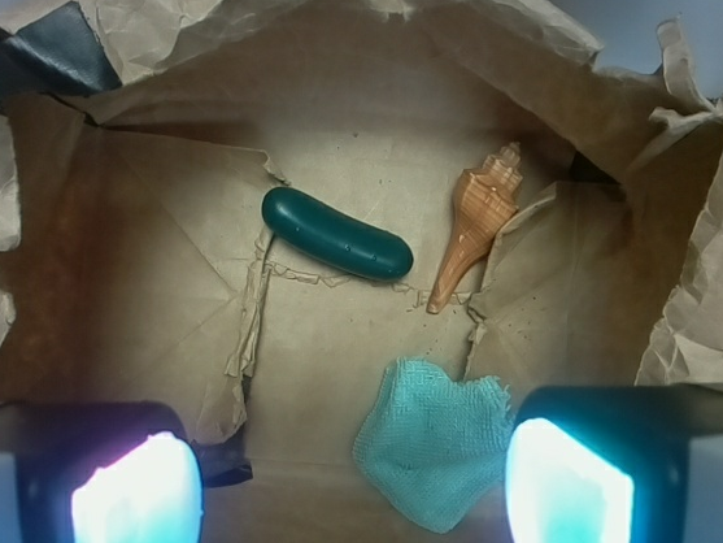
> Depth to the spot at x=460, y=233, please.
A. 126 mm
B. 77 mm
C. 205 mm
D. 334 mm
C.
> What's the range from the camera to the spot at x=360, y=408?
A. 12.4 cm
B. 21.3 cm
B.
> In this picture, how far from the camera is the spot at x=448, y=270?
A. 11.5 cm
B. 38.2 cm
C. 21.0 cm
C.
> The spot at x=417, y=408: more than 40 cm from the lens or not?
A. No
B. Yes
A.
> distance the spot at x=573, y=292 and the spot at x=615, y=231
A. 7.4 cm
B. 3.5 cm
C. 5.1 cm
B.
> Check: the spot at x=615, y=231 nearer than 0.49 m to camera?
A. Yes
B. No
A.
